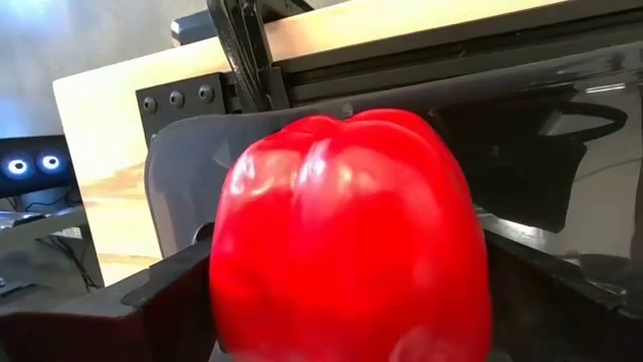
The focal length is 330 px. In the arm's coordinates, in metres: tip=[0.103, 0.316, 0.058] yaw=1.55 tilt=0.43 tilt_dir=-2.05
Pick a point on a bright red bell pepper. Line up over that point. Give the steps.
Bright red bell pepper: at (346, 231)
Where the gripper would land: (354, 241)
Offset right in the picture ≈ 0.009 m (measured in the arm's xy plane; from this camera angle, the point appears left of the landing spot)
Offset up in the picture ≈ 0.014 m
Picture right, in the arm's axes = (cos(yaw), sin(yaw)) = (cos(1.55), sin(1.55)) = (0.021, 1.000)
Picture up, in the arm's axes = (-sin(yaw), cos(yaw)) = (-1.000, 0.021)
Move = offset right × picture right + offset up × picture up = 0.009 × (0.021, 1.000) + 0.014 × (-1.000, 0.021) = (-0.014, 0.009) m
Target = tip + move = (0.103, 0.316) + (-0.014, 0.009) = (0.089, 0.325) m
Distance to move = √((-0.014)² + 0.009²) = 0.017 m
Already lined up (within 0.02 m)? 0.017 < 0.02, so yes
